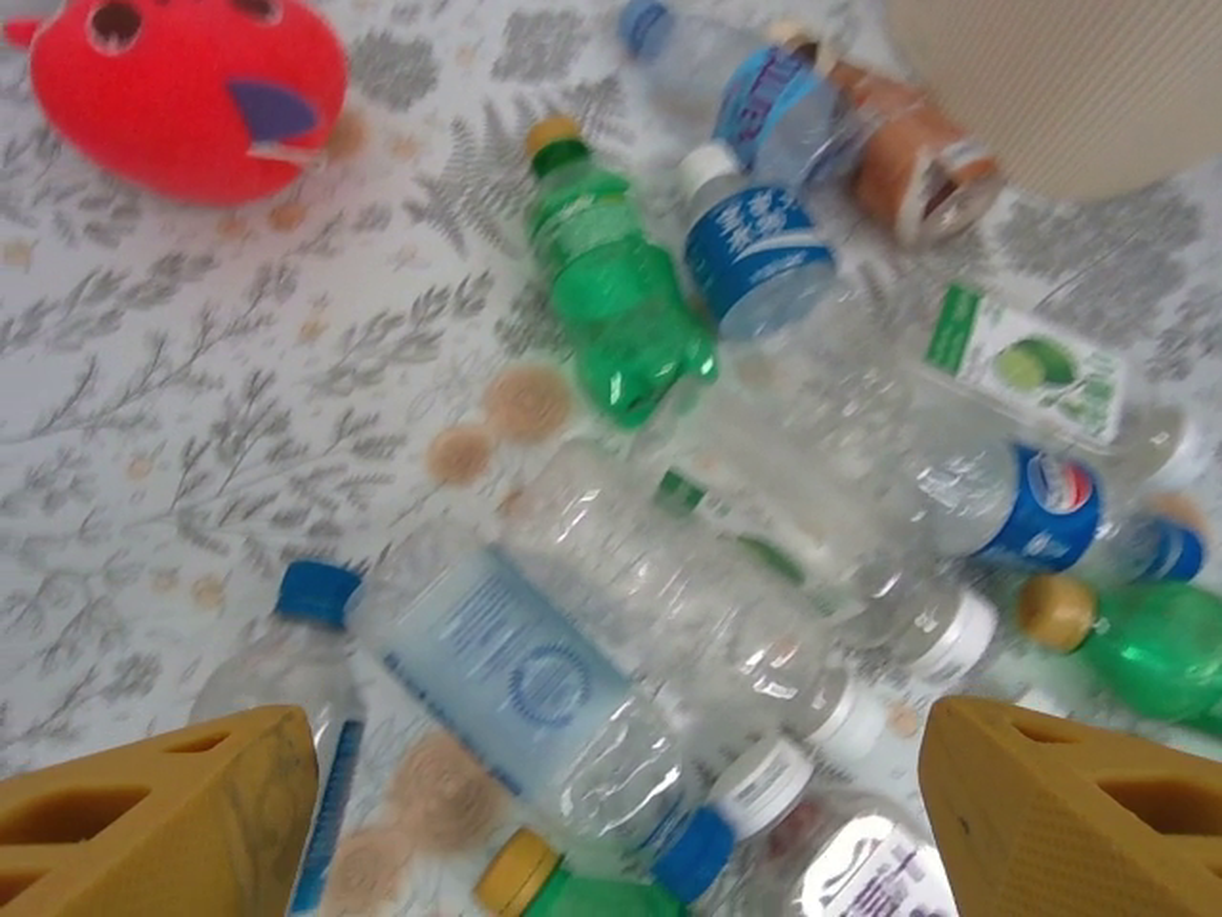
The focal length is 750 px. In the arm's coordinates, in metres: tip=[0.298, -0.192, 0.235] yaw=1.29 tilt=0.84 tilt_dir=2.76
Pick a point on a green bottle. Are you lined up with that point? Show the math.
Green bottle: pixel (611, 308)
Where the gripper would land, going straight down: (565, 760)
Gap right in the image ≈ 0.018 m
Gap up in the image ≈ 0.186 m
Image right, in the arm's axes = (cos(yaw), sin(yaw)) = (cos(1.29), sin(1.29)) = (0.277, 0.961)
Image up, in the arm's axes = (-sin(yaw), cos(yaw)) = (-0.961, 0.277)
Move = gap right × image right + gap up × image up = 0.018 × (0.277, 0.961) + 0.186 × (-0.961, 0.277) = (-0.174, 0.069) m
Target = tip + move = (0.298, -0.192) + (-0.174, 0.069) = (0.124, -0.123) m
Distance to move = √((-0.174)² + 0.069²) = 0.187 m
Lined up (within 0.02 m)? 0.187 ≥ 0.02, so no
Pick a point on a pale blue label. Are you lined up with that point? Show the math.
Pale blue label: pixel (518, 669)
Where the gripper would land, going straight down: (565, 760)
Gap right in the image ≈ -0.017 m
Gap up in the image ≈ 0.030 m
Image right, in the arm's axes = (cos(yaw), sin(yaw)) = (cos(1.29), sin(1.29)) = (0.277, 0.961)
Image up, in the arm's axes = (-sin(yaw), cos(yaw)) = (-0.961, 0.277)
Move = gap right × image right + gap up × image up = -0.017 × (0.277, 0.961) + 0.030 × (-0.961, 0.277) = (-0.034, -0.008) m
Target = tip + move = (0.298, -0.192) + (-0.034, -0.008) = (0.264, -0.200) m
Distance to move = √((-0.034)² + (-0.008)²) = 0.035 m
Lined up (within 0.02 m)? 0.035 ≥ 0.02, so no
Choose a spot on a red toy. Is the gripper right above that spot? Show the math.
Red toy: pixel (182, 86)
Where the gripper would land, going straight down: (565, 760)
Gap right in the image ≈ -0.163 m
Gap up in the image ≈ 0.258 m
Image right, in the arm's axes = (cos(yaw), sin(yaw)) = (cos(1.29), sin(1.29)) = (0.277, 0.961)
Image up, in the arm's axes = (-sin(yaw), cos(yaw)) = (-0.961, 0.277)
Move = gap right × image right + gap up × image up = -0.163 × (0.277, 0.961) + 0.258 × (-0.961, 0.277) = (-0.293, -0.085) m
Target = tip + move = (0.298, -0.192) + (-0.293, -0.085) = (0.005, -0.277) m
Distance to move = √((-0.293)² + (-0.085)²) = 0.305 m
Lined up (within 0.02 m)? 0.305 ≥ 0.02, so no
